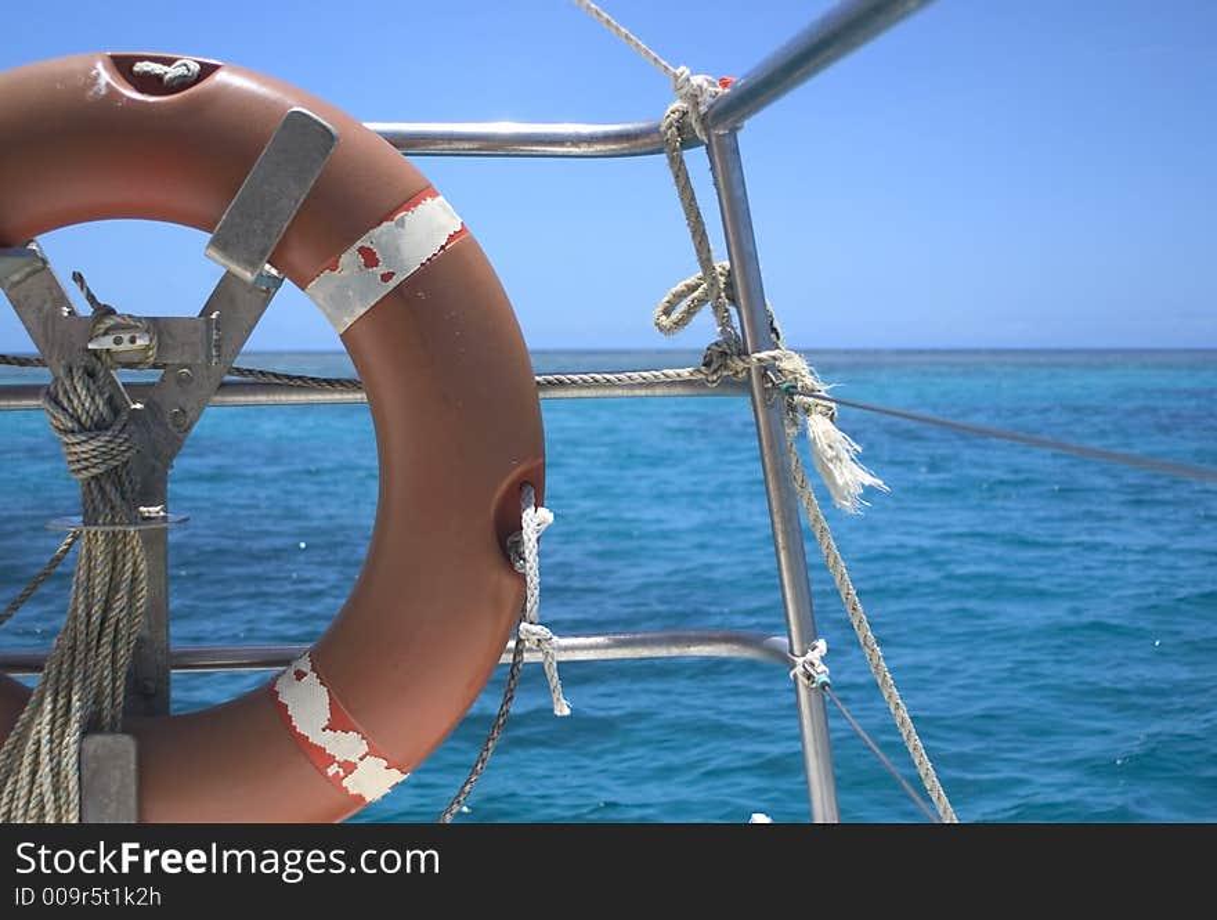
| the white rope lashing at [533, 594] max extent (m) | 0.2 |
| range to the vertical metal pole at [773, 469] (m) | 1.8 |
